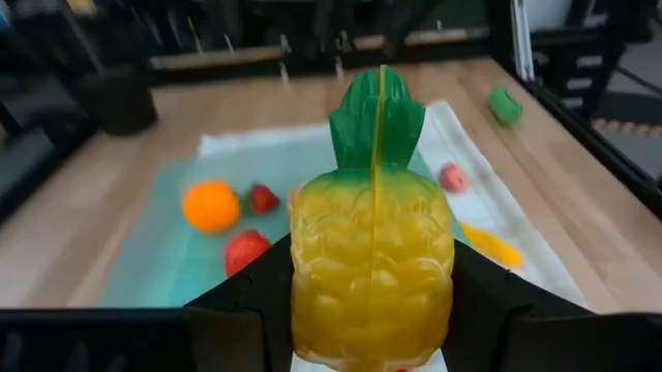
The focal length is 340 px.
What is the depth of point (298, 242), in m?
0.079
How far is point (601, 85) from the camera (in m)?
0.677
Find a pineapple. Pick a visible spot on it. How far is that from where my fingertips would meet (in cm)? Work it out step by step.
Where the fingertips would meet: at (365, 248), depth ≈ 11.0 cm
Pineapple: at (372, 259), depth ≈ 7.0 cm
Forward = object depth - fingertip depth = 7.0 - 11.0 = -4.0 cm
Right of the fingertips ≈ -0.2 cm
Down from the fingertips ≈ -0.4 cm
Distance = sqrt(forward^2 + right^2 + down^2) = sqrt((-4.0)^2 + (-0.2)^2 + (-0.4)^2) = 4.0 cm
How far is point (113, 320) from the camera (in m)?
0.036
